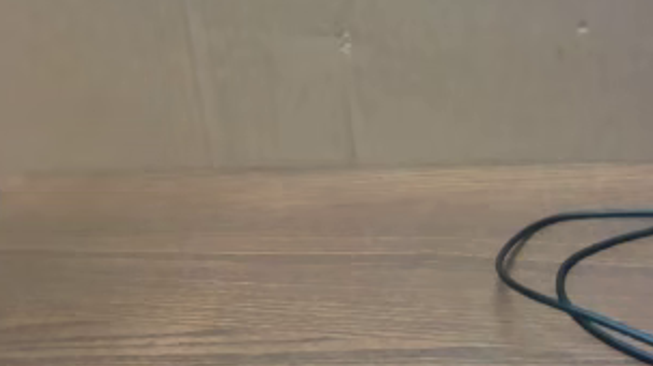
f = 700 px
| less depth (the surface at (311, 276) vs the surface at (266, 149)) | The surface at (311, 276). |
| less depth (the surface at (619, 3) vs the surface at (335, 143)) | The surface at (619, 3). |
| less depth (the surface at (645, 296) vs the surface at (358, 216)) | The surface at (645, 296). |
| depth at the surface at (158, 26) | 66.2 centimetres. |
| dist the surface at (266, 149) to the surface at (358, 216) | 15.3 centimetres. |
